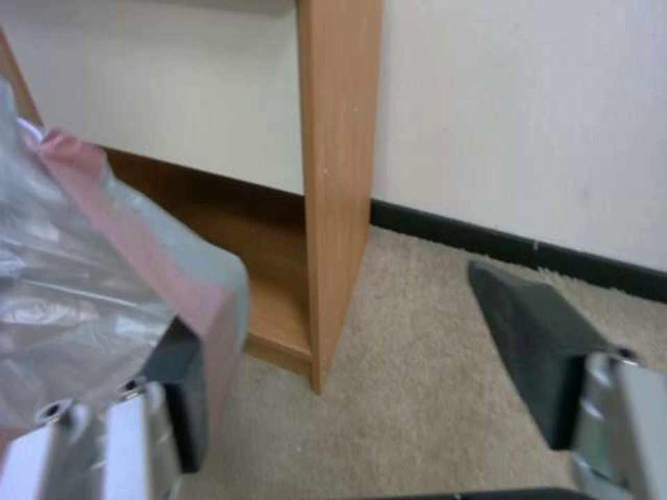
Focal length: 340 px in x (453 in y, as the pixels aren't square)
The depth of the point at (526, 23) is 0.541 metres.
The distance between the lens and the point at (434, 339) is 0.607 metres.
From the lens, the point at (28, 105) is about 0.426 metres away.
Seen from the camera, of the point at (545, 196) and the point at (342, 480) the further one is the point at (545, 196).
